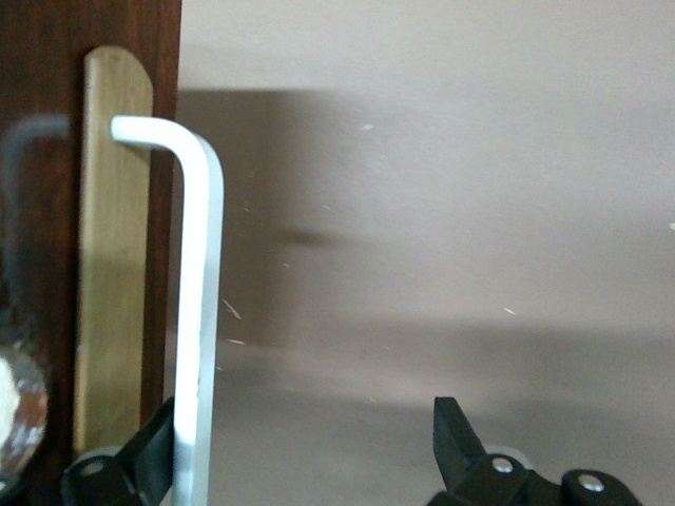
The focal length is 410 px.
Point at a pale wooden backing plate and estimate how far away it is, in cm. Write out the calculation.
Position in the image: (118, 86)
Opposite edges: (105, 445), (120, 48)
Size in the image = sqrt((120 - 105)^2 + (445 - 48)^2) = 397 px
True size ≈ 12.4 cm
Distance = focal length * true size / size in the image = 410 * 12.4 / 397 = 12.8 cm
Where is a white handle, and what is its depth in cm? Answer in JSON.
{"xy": [153, 132], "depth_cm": 11.9}
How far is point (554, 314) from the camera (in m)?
0.243
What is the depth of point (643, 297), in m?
0.233
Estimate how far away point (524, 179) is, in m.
0.240
